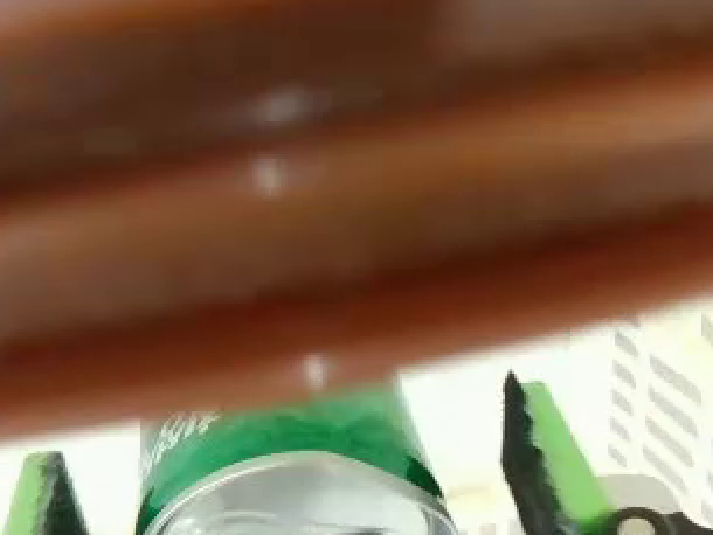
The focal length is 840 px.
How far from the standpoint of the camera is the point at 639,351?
0.239 m

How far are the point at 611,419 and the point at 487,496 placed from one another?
67mm

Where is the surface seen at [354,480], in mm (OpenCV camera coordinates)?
(0, 32, 125)

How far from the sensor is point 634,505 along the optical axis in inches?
4.44

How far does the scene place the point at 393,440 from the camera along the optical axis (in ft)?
0.432

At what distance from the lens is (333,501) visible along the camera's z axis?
12.7 centimetres

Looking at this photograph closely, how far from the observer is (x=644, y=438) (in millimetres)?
245

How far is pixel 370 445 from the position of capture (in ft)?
0.418

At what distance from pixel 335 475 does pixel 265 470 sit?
0.42 inches

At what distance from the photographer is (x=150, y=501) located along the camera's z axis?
0.127m

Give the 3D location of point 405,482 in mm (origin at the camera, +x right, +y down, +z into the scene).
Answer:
(8, 33, 127)

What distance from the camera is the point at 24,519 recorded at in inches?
4.60

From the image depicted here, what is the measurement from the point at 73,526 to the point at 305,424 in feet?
0.139

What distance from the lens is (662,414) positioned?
229 millimetres

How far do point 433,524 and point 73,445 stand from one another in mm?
176

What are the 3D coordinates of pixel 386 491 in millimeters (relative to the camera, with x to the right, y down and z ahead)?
(5, 35, 127)
